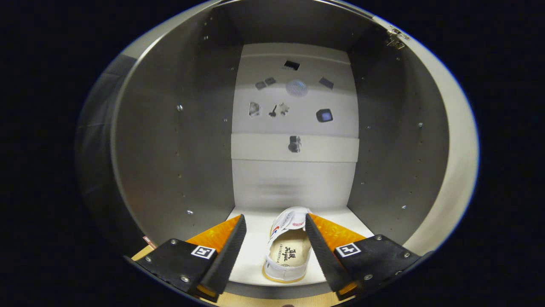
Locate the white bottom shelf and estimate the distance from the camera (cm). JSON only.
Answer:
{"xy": [251, 251], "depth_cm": 20.0}

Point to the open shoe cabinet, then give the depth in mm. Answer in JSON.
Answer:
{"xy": [179, 140], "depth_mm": 151}

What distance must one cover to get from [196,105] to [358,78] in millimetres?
422

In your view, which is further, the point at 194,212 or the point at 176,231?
the point at 194,212

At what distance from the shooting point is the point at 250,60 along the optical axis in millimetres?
316

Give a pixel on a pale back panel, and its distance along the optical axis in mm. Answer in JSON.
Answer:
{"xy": [294, 179], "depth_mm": 366}

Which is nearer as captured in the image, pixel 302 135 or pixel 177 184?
pixel 177 184

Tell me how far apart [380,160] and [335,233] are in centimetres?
24.9

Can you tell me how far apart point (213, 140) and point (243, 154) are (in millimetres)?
114

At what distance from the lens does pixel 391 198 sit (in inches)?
7.70

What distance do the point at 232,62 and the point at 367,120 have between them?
393 millimetres

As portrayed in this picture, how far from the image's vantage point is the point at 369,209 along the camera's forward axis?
0.262m

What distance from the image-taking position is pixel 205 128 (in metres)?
0.218

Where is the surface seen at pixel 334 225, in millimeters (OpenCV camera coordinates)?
(56, 73, 111)

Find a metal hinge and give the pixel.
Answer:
(396, 38)

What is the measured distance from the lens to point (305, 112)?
341 millimetres

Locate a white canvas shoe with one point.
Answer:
[286, 247]

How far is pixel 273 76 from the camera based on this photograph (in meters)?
0.327

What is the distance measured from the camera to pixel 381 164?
0.246 meters

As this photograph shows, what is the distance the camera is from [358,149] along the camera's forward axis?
0.345 metres

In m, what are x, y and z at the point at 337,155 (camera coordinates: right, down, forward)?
(0.167, -0.011, 0.352)

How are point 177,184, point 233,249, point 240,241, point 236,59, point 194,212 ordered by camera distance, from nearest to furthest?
point 233,249
point 240,241
point 177,184
point 194,212
point 236,59
